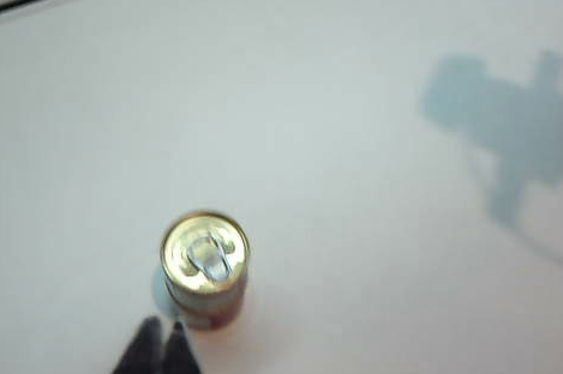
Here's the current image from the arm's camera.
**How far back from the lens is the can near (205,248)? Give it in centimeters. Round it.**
33

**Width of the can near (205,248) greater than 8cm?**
No

